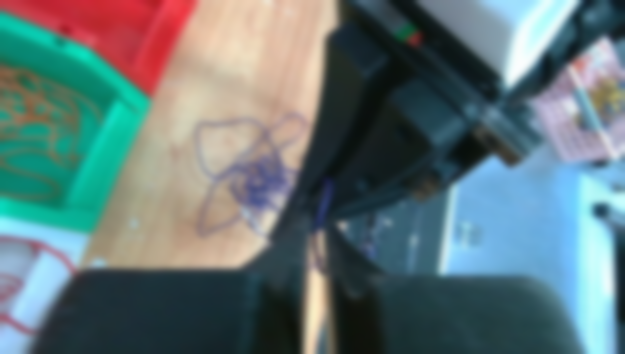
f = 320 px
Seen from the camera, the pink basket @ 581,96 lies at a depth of 511 millimeters.
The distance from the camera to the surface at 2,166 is 245 millimeters.
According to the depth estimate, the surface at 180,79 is 320 millimeters from the camera.
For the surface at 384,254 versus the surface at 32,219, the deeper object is the surface at 384,254.
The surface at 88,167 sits 236 millimeters from the camera.
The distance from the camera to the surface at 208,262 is 306 millimeters.
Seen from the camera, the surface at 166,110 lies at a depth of 310 millimeters.
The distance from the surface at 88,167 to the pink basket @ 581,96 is 673 millimeters.
